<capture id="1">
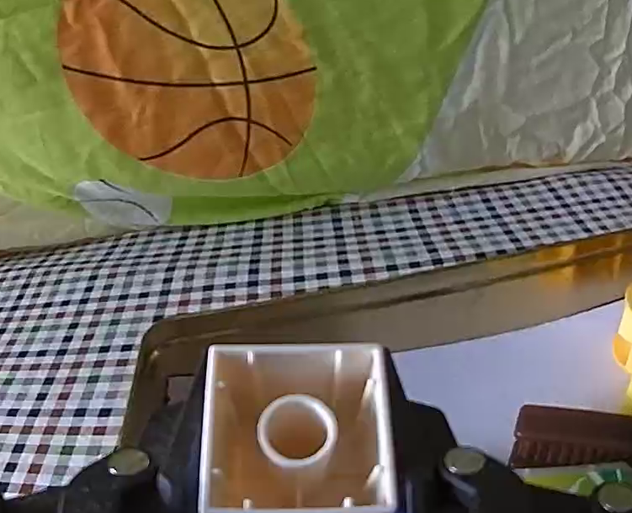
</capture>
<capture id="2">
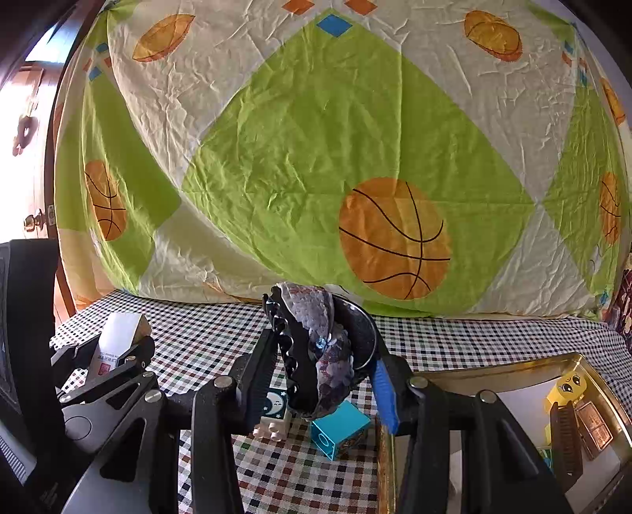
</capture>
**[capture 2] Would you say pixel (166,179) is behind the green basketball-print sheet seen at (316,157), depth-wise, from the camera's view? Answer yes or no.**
yes

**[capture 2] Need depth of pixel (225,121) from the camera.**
25.9 cm

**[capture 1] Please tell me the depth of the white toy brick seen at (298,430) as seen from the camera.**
8.7 cm

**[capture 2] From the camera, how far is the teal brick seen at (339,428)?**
15.9 cm

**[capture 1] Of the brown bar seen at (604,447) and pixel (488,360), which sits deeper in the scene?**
pixel (488,360)

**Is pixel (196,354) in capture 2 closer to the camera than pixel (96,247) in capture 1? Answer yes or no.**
yes

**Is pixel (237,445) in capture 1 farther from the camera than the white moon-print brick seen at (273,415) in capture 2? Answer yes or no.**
no

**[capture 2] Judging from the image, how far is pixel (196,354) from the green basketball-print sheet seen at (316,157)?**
28.9 cm

